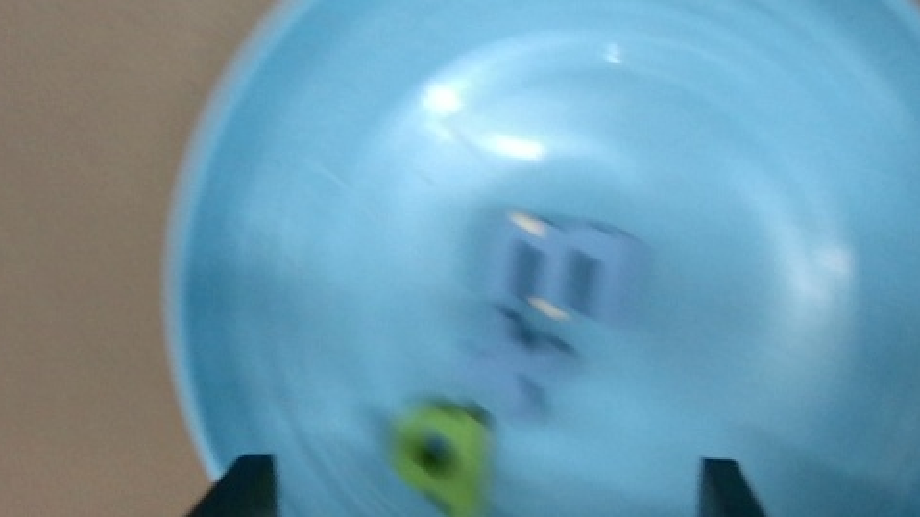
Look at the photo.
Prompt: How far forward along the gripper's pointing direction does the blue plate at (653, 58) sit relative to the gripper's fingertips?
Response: About 30 millimeters.

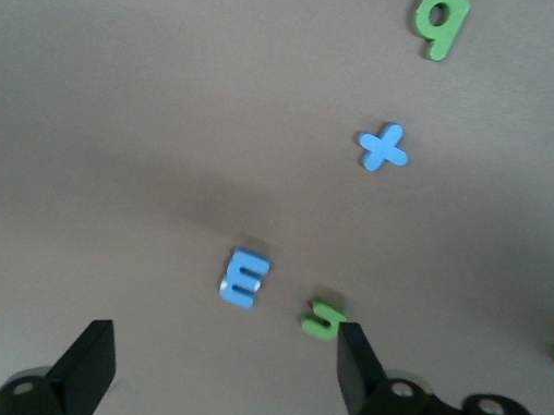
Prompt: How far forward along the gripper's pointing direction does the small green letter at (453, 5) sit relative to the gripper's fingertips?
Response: About 66 millimeters.

